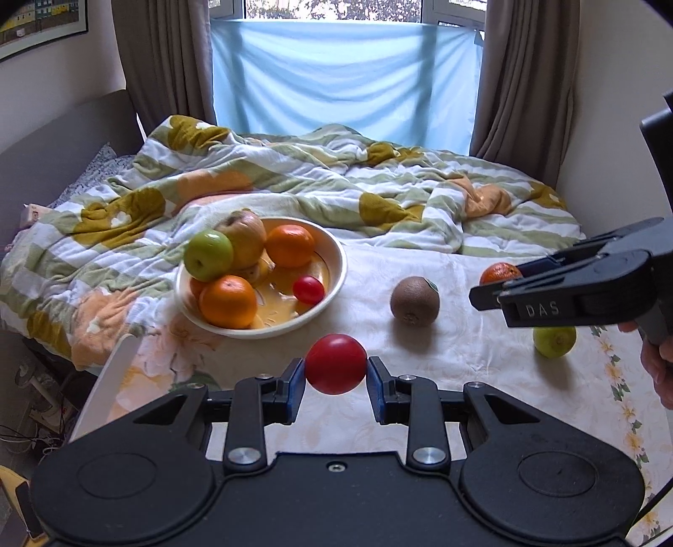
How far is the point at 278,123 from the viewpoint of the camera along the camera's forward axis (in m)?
1.386

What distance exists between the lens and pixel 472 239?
0.763 meters

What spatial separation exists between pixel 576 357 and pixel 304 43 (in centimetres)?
152.7

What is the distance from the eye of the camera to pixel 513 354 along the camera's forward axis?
0.293 metres

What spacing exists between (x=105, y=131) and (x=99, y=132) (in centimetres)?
4.2

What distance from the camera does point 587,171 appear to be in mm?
877

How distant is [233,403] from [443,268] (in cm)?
34.9

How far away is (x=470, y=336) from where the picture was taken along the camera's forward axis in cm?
31.1

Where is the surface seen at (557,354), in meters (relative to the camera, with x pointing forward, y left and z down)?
(0.268, -0.233, 0.063)

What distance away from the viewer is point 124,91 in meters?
1.036

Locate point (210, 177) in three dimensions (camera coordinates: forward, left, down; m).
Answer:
(0.823, 0.367, -0.341)

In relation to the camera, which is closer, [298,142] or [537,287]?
[537,287]

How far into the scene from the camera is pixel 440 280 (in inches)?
14.53

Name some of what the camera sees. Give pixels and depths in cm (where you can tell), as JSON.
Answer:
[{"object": "round orange mandarin", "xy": [499, 273]}, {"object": "cream ceramic bowl", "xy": [332, 285], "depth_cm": 32.8}, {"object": "green apple", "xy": [208, 256], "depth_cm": 28.5}, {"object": "tomato", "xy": [336, 365], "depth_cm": 13.6}, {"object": "yellow-green round fruit", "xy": [554, 340], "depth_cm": 26.6}]

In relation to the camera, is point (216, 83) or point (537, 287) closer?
point (537, 287)

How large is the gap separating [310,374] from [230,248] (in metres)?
0.208

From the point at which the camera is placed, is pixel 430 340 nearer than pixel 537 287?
No

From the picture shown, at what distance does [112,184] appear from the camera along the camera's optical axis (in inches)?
32.07
